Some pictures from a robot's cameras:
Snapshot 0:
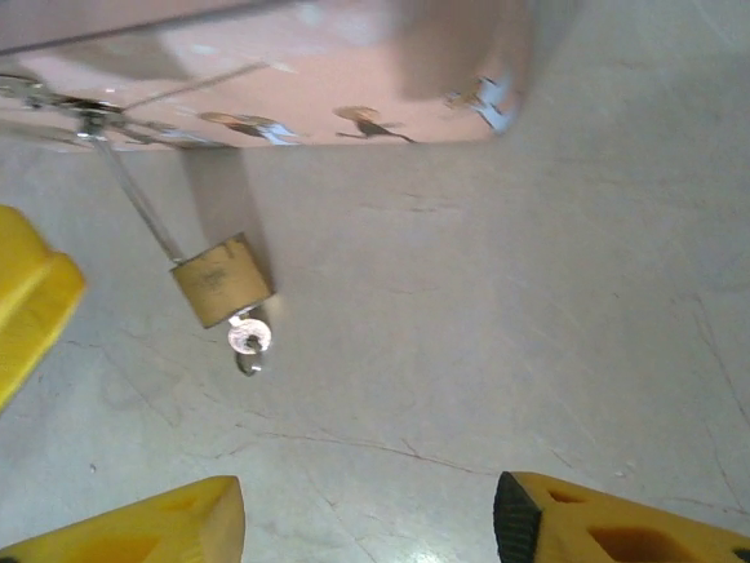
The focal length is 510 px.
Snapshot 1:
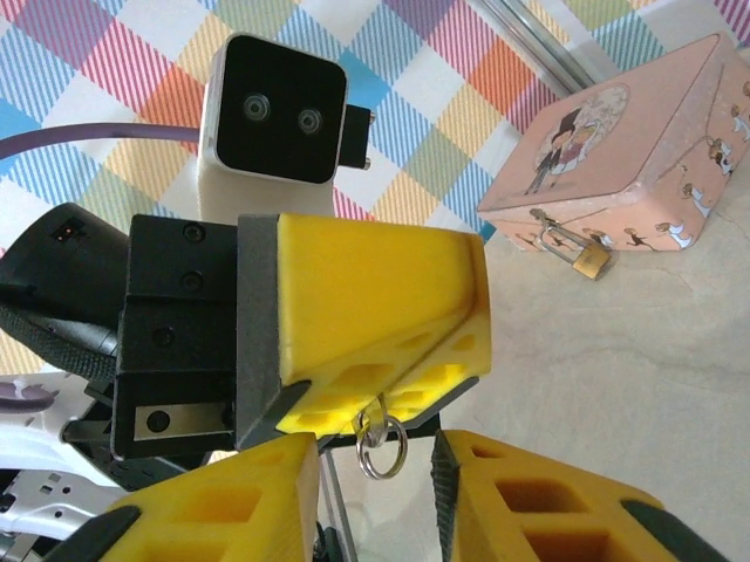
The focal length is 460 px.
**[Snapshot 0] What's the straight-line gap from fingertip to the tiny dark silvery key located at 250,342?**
About 11.5 centimetres.

